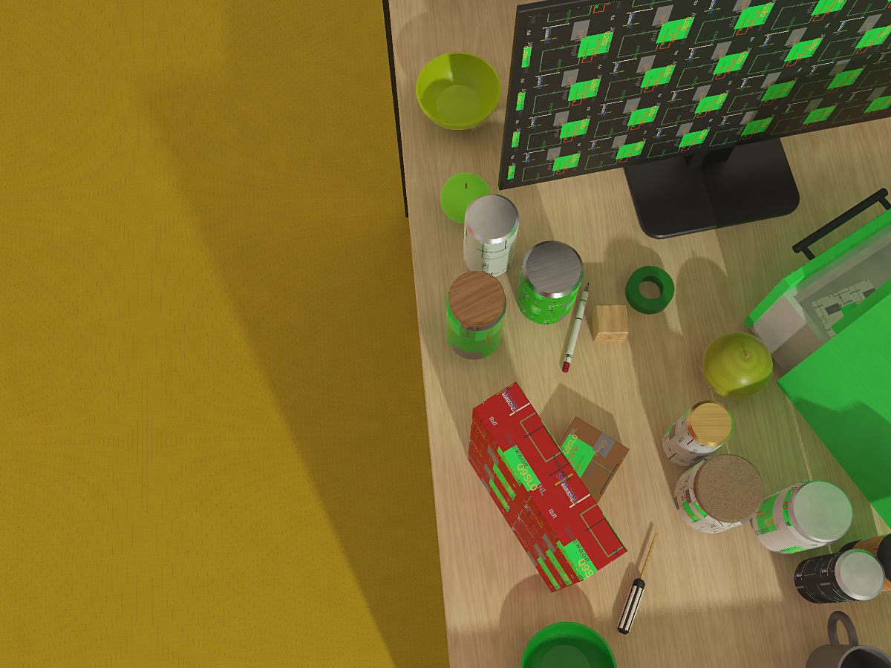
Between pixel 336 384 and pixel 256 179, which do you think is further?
pixel 256 179

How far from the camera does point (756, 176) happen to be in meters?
1.277

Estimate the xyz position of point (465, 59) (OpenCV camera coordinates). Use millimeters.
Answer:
(28, -379, 1304)

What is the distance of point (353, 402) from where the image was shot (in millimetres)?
2082

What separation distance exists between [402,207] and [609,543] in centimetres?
146.9

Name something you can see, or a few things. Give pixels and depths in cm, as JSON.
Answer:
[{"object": "bowl", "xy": [458, 90], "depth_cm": 132.6}]

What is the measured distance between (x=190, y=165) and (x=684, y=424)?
5.153 ft

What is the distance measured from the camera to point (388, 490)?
202.4cm

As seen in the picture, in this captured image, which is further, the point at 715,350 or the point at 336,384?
the point at 336,384

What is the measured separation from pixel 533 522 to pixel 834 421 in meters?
0.420

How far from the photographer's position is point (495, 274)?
1232mm

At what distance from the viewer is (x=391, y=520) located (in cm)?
200.5

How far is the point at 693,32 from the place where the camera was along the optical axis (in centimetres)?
94.8

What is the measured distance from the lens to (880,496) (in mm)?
1121

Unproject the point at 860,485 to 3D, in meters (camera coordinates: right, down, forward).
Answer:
(0.505, 0.185, 1.152)

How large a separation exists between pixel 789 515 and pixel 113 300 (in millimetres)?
1622

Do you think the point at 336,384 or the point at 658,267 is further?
the point at 336,384

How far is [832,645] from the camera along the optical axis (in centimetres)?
107.9
